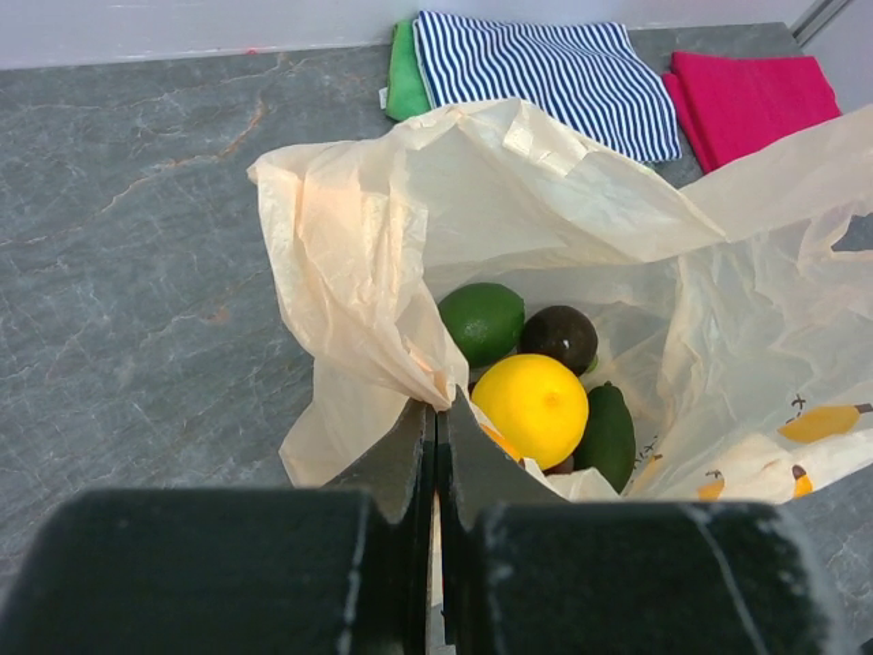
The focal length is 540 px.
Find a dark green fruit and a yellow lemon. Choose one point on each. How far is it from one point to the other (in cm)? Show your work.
Dark green fruit: pixel (559, 333), depth ≈ 42.0 cm
Yellow lemon: pixel (532, 396), depth ≈ 33.5 cm
Gap in the image plane ≈ 5.2 cm
Depth gap = 42.0 - 33.5 = 8.5 cm
Distance = √(gap in the image plane² + depth gap²) = √(5.2² + 8.5²) = 10.0 cm
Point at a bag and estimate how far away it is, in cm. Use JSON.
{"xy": [716, 294], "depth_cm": 31.9}
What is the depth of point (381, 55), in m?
0.562
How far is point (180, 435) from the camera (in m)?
0.393
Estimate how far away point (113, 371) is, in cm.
39.6
